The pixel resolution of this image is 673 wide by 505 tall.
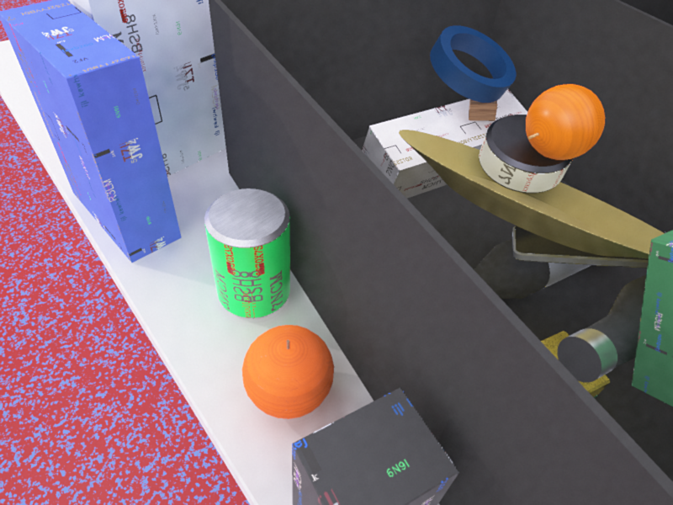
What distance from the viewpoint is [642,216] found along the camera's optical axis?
595 millimetres

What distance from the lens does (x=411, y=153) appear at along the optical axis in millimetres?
577

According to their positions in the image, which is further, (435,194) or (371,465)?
(435,194)

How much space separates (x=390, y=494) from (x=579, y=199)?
1.208 feet

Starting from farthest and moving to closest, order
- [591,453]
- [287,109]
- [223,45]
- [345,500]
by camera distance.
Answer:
[223,45]
[287,109]
[345,500]
[591,453]

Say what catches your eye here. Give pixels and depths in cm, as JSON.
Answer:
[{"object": "box", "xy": [97, 121], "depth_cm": 41.9}, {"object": "block", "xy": [482, 111], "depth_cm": 60.0}, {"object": "can", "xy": [518, 158], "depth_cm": 47.3}]

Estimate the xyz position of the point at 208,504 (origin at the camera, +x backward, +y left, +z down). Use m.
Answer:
(-0.993, 0.252, 0.495)

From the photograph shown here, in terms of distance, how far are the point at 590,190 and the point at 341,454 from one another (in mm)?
514

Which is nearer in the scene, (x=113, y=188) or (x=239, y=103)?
(x=113, y=188)

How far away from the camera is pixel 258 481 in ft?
1.302

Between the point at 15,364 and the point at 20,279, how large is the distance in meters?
0.267

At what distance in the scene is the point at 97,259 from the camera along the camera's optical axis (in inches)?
55.01

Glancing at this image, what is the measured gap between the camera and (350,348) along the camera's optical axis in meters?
0.459

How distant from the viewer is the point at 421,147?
0.456 meters

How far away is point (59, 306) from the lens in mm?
1285

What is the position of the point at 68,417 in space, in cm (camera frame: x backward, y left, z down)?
(-109.4, 58.0, 35.6)

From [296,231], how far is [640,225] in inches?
12.65

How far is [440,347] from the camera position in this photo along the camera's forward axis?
31.2 centimetres
